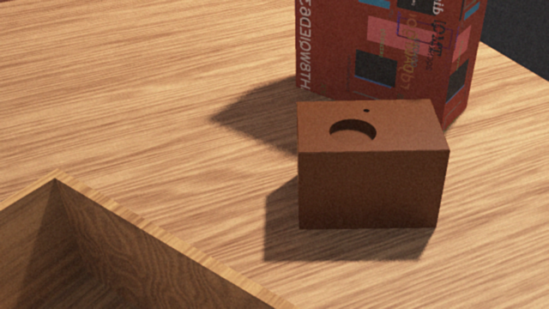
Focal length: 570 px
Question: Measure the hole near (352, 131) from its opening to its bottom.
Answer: approx. 0.6 cm

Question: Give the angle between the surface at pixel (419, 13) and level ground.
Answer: approx. 90 deg

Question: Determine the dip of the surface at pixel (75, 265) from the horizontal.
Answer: approx. 90 deg

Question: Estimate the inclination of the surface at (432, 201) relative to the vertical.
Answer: approx. 0 deg

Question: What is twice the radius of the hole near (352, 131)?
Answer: approx. 2.8 cm

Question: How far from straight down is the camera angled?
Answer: approx. 54 deg

